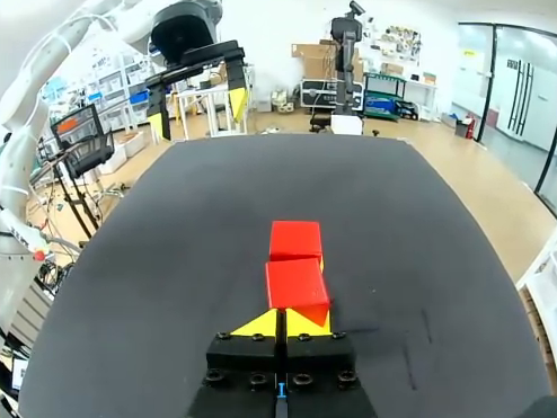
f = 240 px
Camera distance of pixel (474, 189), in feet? 5.8 ft.
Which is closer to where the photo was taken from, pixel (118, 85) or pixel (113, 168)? Pixel (113, 168).
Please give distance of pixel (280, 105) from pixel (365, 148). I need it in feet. 11.1 ft.
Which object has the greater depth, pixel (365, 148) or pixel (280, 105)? Pixel (280, 105).
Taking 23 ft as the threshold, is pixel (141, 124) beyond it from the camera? No.
